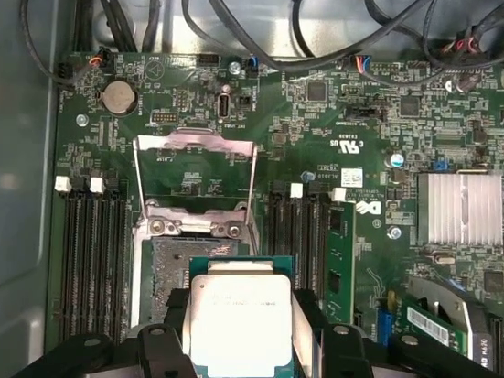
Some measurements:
Tell me how far it is between the green motherboard at (341, 122) and the cpu cover at (196, 141). Measure in cm. A rough figure will do. Just the number.
9

What does the finned heat sink at (455, 208) measure across in cm? A rough figure will do. Just the number.
5

i need the depth for the finned heat sink at (455, 208)
Measure in cm. A rough figure will do. Just the number.
21

